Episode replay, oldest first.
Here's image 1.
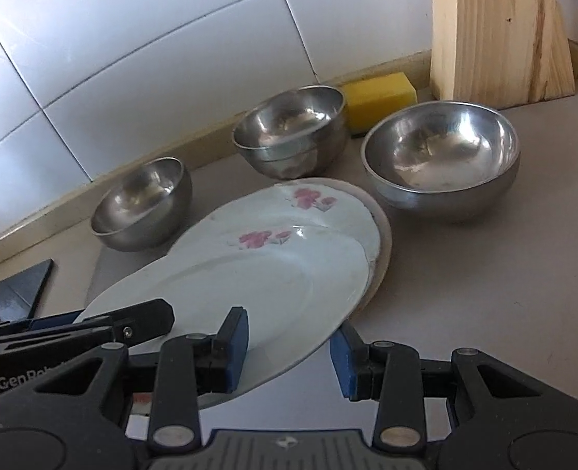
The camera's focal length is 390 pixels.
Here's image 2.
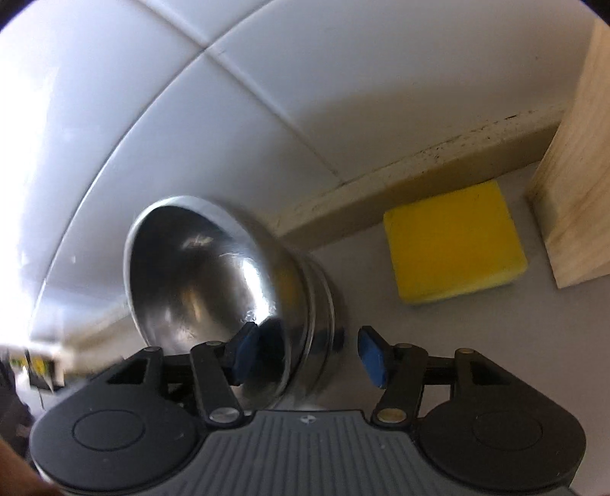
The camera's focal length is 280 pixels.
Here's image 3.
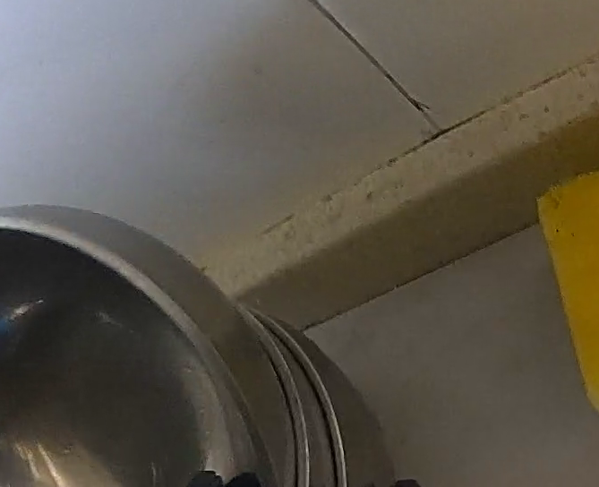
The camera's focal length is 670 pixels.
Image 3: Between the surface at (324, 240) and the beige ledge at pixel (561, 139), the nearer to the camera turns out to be the beige ledge at pixel (561, 139).
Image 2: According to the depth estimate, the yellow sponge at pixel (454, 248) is 6 inches from the camera.
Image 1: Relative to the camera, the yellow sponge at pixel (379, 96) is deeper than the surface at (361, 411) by 7 inches.
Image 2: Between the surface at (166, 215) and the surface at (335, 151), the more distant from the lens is the surface at (335, 151).
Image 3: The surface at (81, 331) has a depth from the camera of 7 inches.
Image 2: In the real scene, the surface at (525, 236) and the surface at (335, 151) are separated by 6 inches, point to point.
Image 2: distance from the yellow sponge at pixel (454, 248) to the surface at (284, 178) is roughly 5 inches
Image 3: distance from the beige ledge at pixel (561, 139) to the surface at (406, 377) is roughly 4 inches
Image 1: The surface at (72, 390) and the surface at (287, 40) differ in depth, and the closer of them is the surface at (72, 390).
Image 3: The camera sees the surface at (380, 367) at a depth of 9 inches.
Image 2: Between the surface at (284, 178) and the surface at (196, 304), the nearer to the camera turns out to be the surface at (196, 304).
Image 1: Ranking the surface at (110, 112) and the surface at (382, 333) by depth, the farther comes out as the surface at (110, 112).
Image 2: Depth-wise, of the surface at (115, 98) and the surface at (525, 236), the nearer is the surface at (115, 98).
